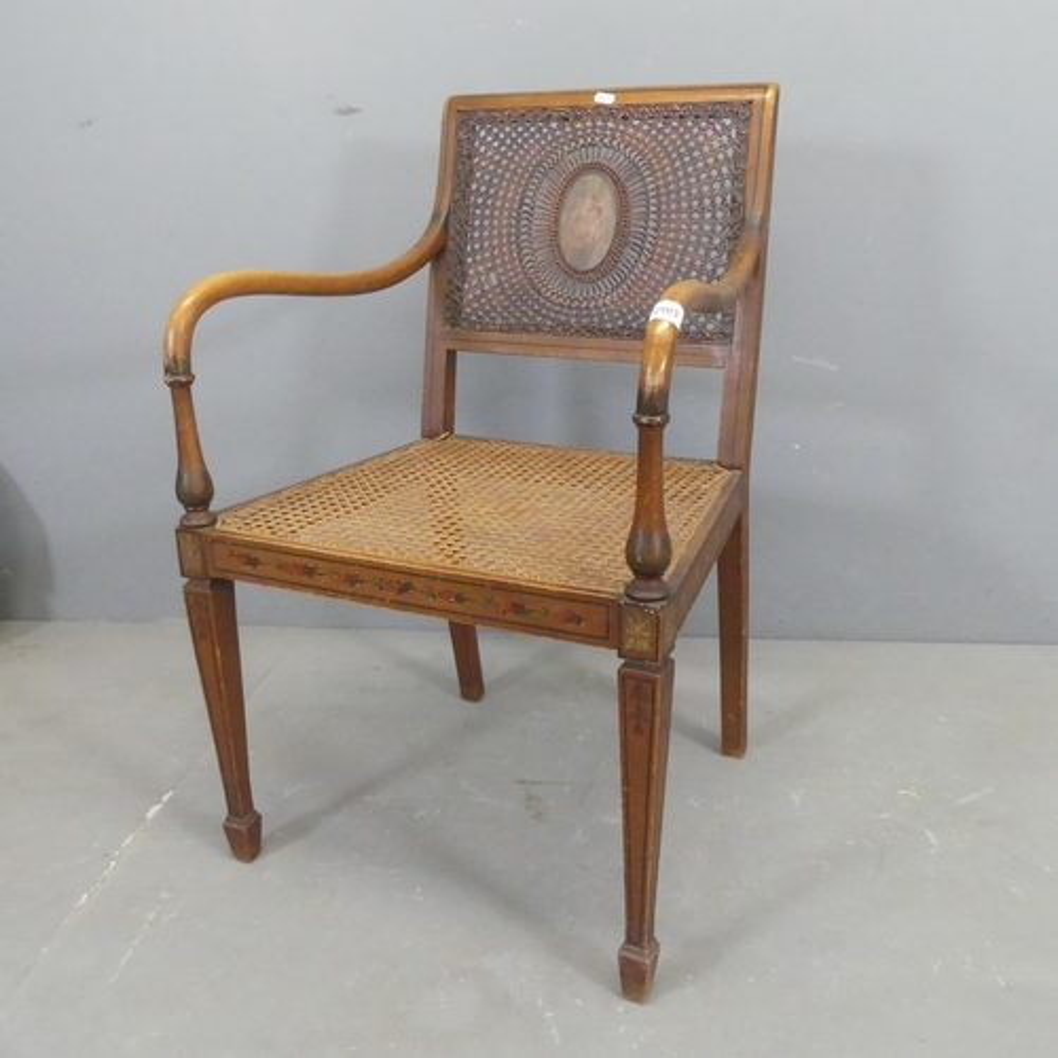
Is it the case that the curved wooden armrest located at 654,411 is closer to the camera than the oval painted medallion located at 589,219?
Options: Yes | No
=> Yes
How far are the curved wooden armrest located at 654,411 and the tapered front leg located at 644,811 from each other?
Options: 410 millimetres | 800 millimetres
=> 410 millimetres
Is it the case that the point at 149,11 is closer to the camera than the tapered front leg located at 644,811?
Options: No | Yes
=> No
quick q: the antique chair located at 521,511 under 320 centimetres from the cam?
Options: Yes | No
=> Yes
